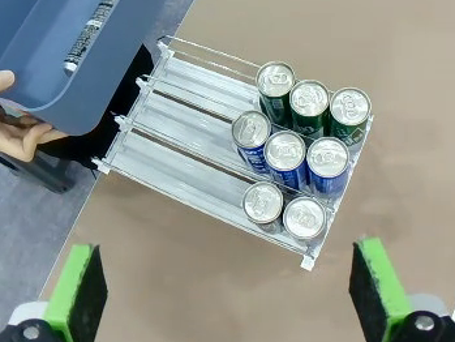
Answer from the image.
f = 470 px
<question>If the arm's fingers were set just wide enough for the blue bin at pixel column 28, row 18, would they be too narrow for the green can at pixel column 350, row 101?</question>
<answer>no</answer>
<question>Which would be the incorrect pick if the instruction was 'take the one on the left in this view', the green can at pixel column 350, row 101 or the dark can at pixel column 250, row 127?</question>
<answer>the green can</answer>
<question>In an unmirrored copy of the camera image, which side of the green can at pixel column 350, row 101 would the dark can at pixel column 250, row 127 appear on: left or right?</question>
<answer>left</answer>
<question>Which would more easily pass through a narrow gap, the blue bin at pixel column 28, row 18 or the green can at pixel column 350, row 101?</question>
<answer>the green can</answer>
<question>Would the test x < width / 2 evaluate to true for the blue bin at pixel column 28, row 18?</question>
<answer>yes</answer>
